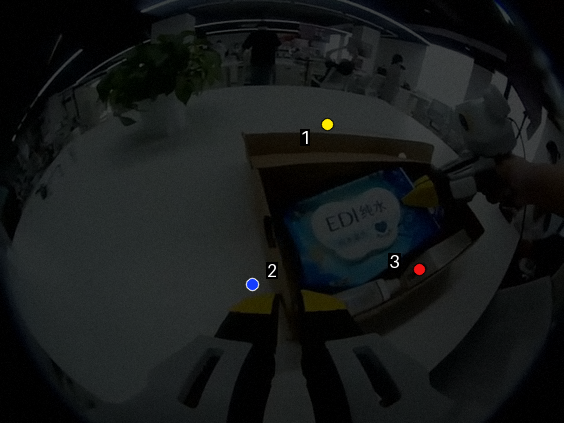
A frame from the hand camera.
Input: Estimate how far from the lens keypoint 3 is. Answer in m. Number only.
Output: 0.167
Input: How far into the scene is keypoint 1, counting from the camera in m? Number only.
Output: 0.499
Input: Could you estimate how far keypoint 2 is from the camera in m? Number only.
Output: 0.188
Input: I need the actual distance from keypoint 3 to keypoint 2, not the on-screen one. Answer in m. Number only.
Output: 0.192
